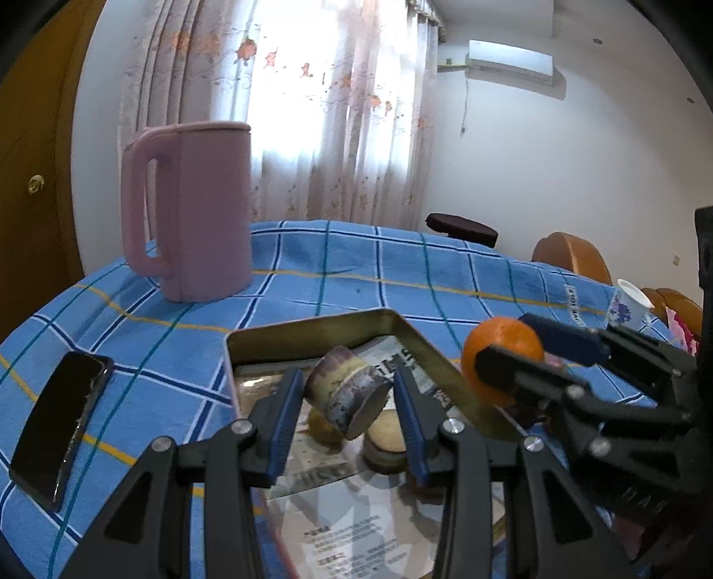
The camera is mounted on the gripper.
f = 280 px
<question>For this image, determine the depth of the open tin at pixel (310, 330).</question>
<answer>Close to 220 millimetres.</answer>
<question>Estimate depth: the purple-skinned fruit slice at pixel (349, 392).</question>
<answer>Close to 106 millimetres.</answer>
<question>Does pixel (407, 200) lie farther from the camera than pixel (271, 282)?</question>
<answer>yes</answer>
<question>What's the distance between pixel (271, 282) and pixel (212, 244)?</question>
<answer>I'd say 103 millimetres.</answer>
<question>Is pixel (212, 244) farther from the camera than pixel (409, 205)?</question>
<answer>no</answer>
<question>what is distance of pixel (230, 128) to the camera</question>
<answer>Maybe 244 millimetres.</answer>
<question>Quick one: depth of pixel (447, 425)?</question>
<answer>I'd say 76 millimetres.</answer>
